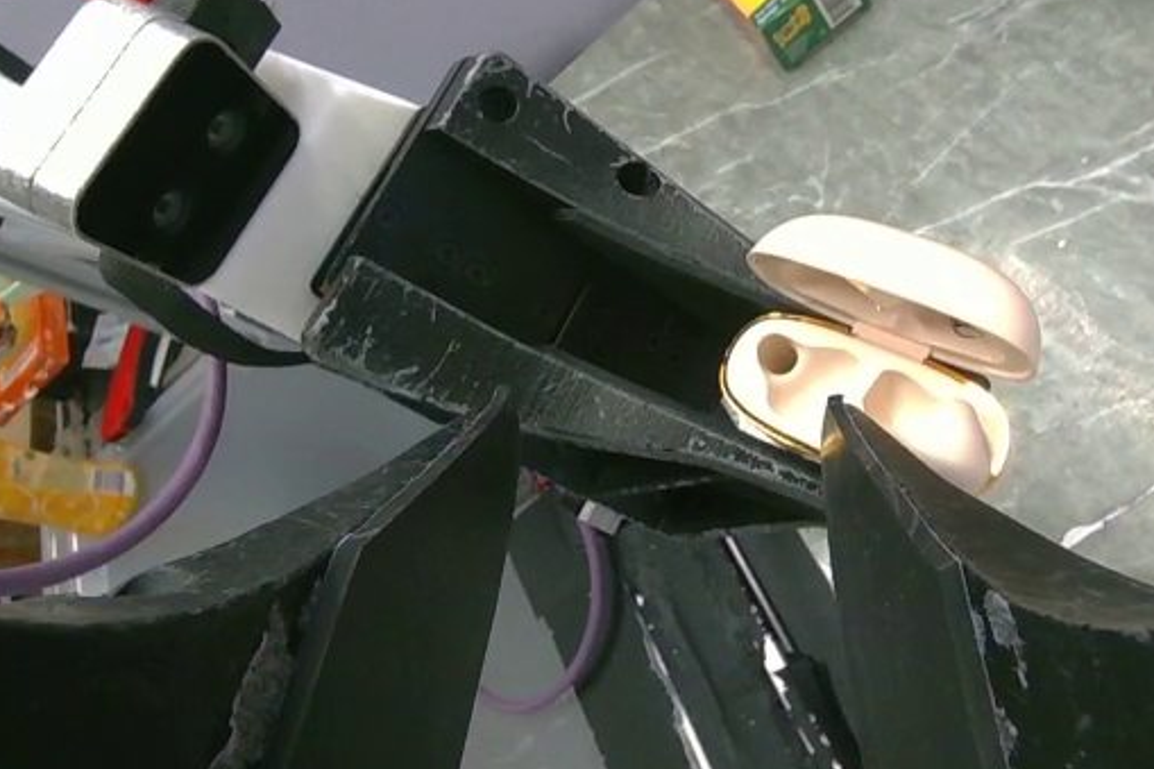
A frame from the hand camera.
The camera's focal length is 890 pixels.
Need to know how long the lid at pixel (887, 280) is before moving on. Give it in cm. Approximately 4.9 centimetres
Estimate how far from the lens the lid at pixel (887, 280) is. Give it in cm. Approximately 14.4 centimetres
